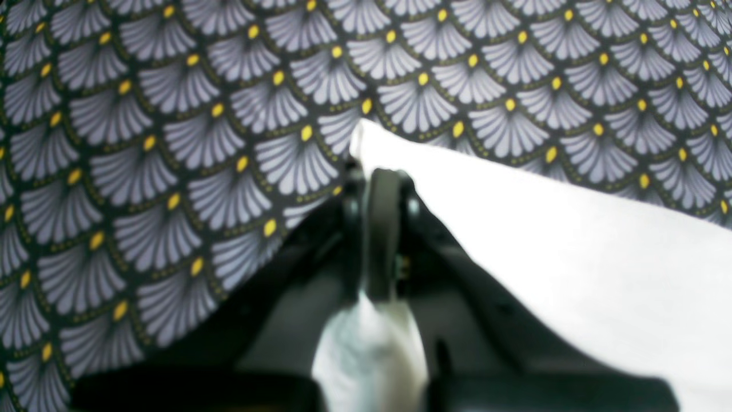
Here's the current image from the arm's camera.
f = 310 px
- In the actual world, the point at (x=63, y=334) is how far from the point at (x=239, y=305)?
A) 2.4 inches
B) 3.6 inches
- B
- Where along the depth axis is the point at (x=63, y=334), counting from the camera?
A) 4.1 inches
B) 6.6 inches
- A
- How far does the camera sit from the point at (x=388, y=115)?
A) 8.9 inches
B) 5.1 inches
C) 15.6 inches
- B
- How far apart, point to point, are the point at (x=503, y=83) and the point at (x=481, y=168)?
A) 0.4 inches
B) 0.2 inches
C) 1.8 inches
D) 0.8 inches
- C
